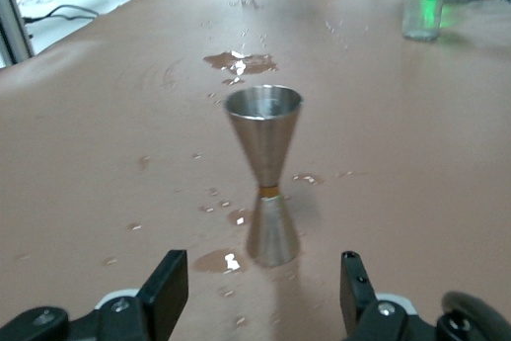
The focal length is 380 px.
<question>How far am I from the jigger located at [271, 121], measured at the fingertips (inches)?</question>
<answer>Approximately 3.5 inches.</answer>
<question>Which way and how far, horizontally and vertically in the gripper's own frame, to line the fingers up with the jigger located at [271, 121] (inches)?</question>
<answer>Right 0.1 inches and up 2.6 inches.</answer>
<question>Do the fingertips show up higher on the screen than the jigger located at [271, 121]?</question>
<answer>No.</answer>
